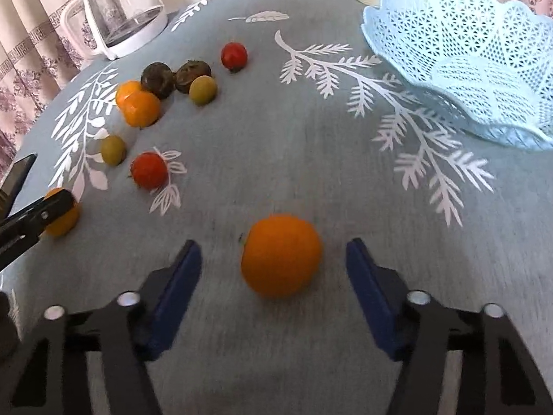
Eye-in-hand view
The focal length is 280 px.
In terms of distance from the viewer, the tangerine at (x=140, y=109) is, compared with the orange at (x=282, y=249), farther.
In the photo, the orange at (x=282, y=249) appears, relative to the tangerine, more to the right.
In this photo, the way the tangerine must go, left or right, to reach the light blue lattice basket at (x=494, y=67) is right.
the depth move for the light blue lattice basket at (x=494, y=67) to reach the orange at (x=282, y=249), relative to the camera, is closer
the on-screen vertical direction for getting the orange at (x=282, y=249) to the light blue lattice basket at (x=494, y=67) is up
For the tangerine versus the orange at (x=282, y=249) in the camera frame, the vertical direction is up.
